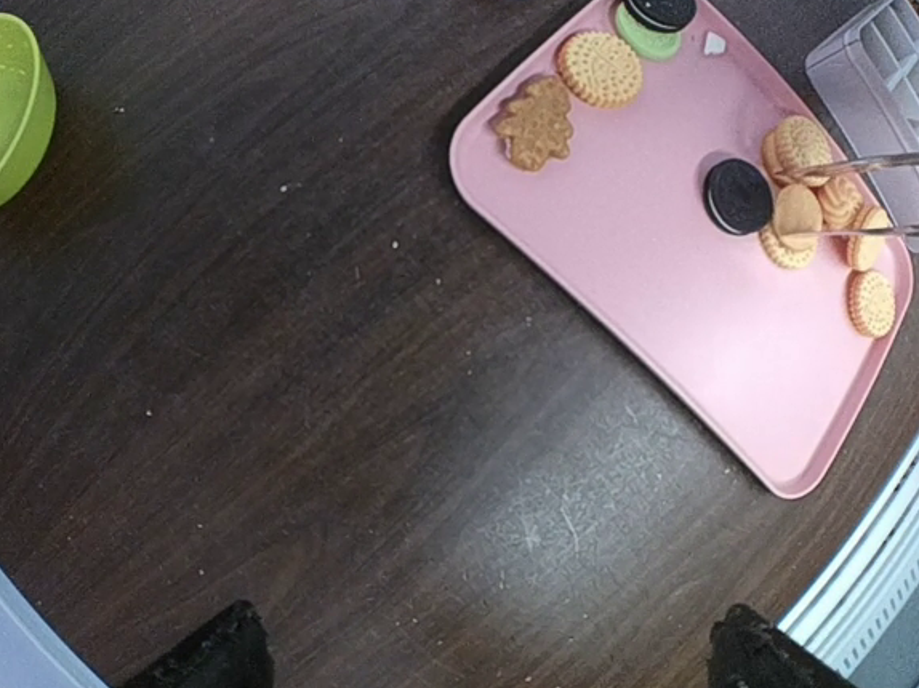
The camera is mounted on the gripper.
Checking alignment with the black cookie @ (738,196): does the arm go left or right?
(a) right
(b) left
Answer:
(a)
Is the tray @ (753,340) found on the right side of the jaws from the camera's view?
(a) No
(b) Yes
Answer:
(b)
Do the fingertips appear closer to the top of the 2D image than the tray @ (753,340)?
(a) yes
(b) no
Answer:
(b)
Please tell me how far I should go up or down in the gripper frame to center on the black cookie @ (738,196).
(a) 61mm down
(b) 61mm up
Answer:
(b)
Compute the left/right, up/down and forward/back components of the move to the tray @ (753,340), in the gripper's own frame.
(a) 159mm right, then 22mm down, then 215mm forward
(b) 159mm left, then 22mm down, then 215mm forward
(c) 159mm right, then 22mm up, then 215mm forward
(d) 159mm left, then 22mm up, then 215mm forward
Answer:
(a)
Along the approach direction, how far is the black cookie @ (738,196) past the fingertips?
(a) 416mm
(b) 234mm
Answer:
(b)
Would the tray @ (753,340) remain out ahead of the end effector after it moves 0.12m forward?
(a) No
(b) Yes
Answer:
(b)
